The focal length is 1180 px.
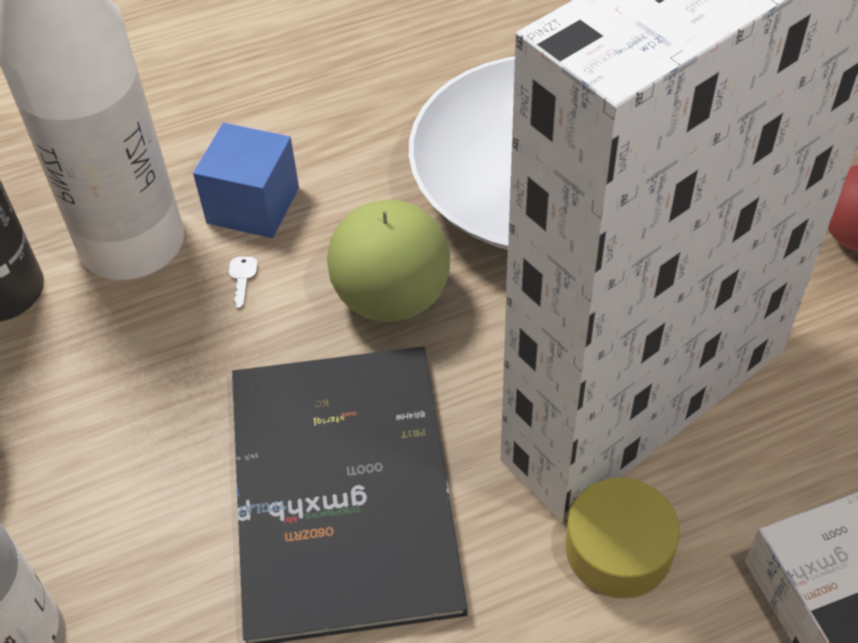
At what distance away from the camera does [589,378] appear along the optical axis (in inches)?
22.98

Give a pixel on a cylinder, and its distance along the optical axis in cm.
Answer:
(622, 537), 66.0 cm

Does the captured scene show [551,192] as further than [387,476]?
No

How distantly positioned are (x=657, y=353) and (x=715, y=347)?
2.68 inches

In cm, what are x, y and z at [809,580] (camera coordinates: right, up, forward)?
(20.1, -13.7, 62.6)

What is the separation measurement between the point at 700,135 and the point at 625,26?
0.061 metres

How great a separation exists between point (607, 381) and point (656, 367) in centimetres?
4.6

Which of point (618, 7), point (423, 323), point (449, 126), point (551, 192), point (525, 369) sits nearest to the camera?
point (618, 7)

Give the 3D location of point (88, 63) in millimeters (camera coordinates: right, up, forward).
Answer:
(-195, 148, 677)

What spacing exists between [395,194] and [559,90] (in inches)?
16.08

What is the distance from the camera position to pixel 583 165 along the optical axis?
474mm

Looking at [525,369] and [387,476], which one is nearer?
[525,369]

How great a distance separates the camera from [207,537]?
699 millimetres

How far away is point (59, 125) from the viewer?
0.704 m

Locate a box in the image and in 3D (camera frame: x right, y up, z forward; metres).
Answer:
(661, 217), at (0.102, 0.046, 0.520)

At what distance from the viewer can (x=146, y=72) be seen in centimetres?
95.1

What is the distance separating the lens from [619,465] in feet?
2.287

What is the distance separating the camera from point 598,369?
58.4 cm

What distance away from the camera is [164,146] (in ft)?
2.950
